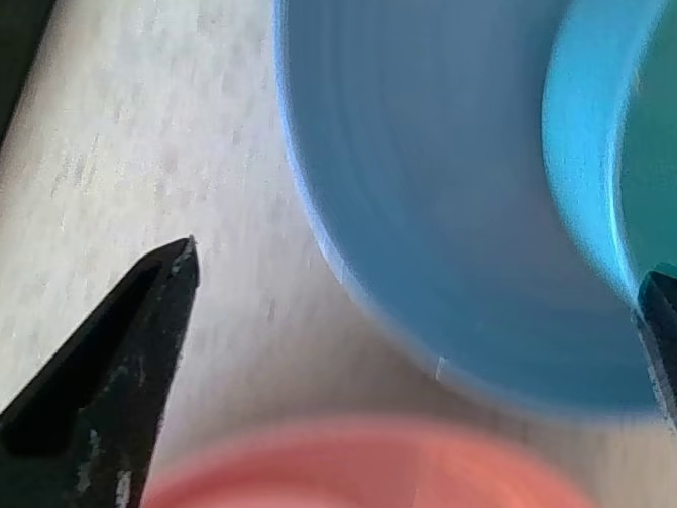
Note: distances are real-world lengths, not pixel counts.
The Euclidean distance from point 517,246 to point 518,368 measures 3 cm.
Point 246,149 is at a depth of 16 cm.
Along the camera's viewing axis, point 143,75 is 16 cm out.
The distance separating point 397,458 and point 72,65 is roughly 14 cm.
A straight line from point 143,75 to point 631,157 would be 12 cm long.
